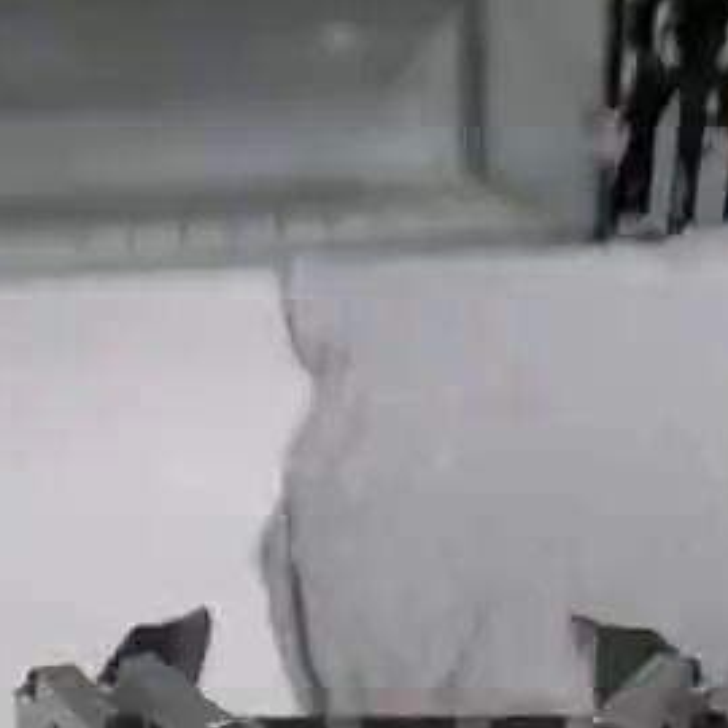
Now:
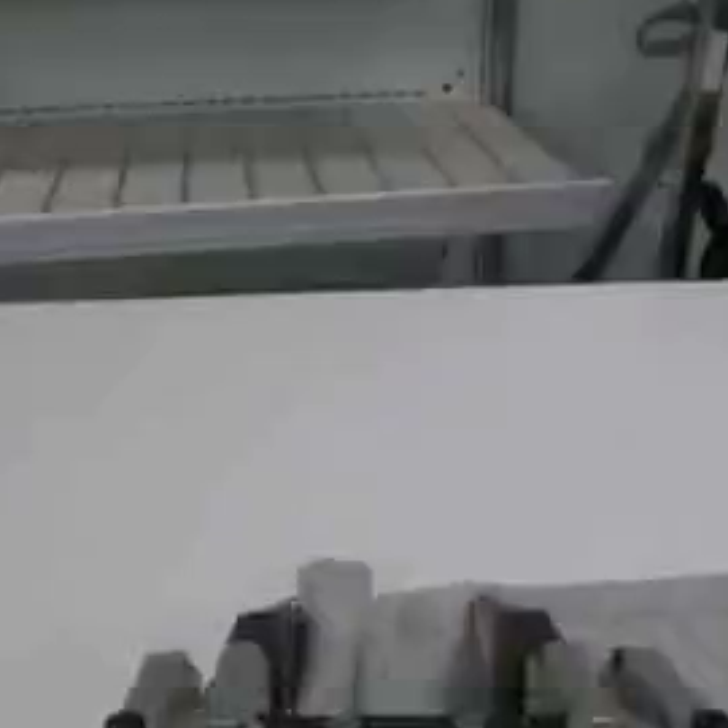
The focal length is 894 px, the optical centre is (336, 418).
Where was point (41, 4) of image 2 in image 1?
[117, 107]
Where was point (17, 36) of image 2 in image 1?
[97, 131]
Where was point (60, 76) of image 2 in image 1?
[129, 162]
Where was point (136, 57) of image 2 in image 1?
[189, 147]
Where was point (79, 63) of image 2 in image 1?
[144, 151]
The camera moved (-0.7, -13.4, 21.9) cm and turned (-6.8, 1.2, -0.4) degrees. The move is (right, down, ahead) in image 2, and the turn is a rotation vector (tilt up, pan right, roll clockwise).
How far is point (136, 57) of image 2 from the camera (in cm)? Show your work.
Same point in image 1: (189, 147)
Lens distortion: small
With the camera's turn undone = (189, 147) rotated by (6.8, -1.2, 0.4) degrees = (165, 24)
Parallax in y = 24 - 57 = -33 px
Pixels from centre = 24 - 418 = -394 px
Depth = (focal length * move down - pixels from centre * move ahead) / parallax = (894 * (-13.4) - (-394) * 21.9) / (-33) = (-11979.6 - (-8628.6)) / (-33) = -3351 / (-33) = 101.5 cm
